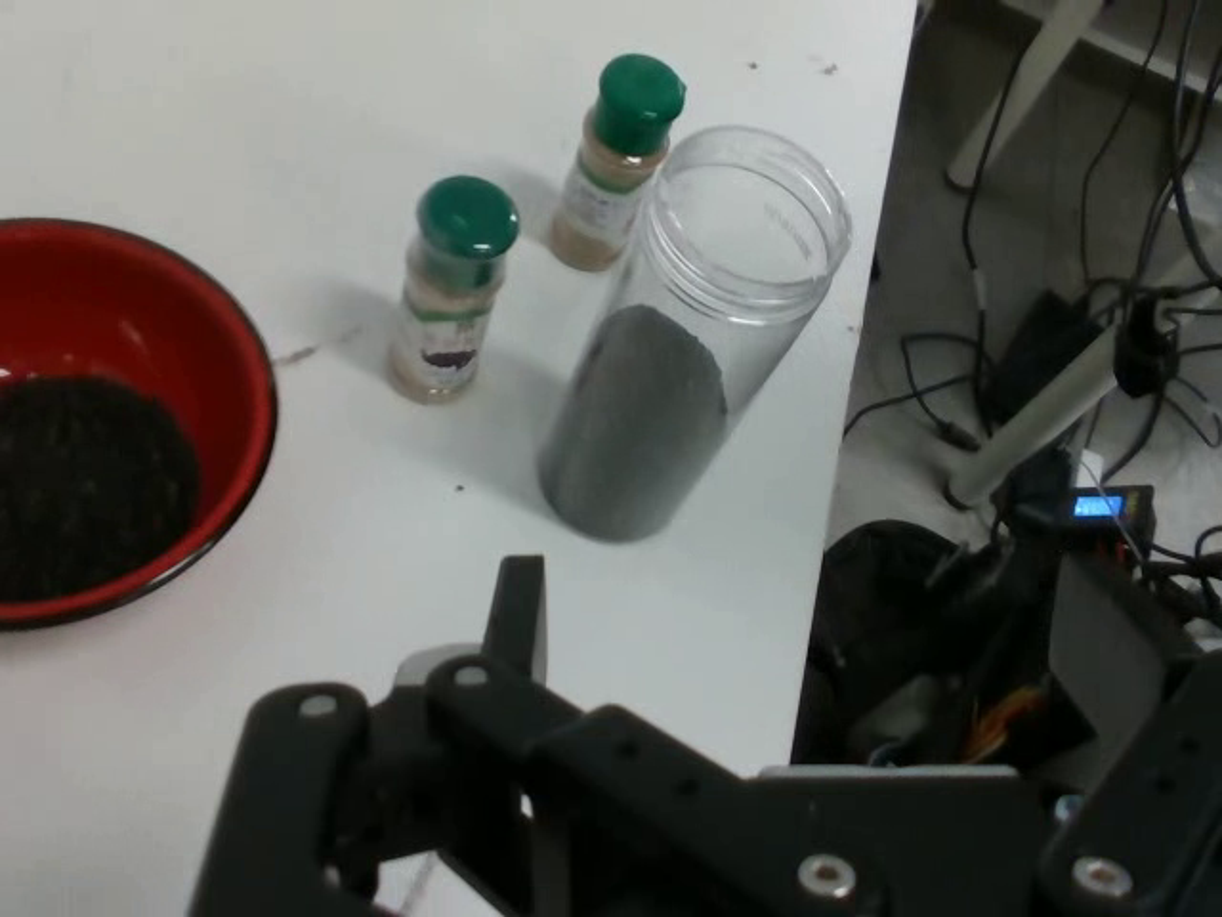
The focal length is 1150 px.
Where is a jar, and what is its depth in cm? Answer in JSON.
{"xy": [745, 230], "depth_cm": 34.4}
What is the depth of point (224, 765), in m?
0.403
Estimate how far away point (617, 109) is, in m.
0.464
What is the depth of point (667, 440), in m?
0.408
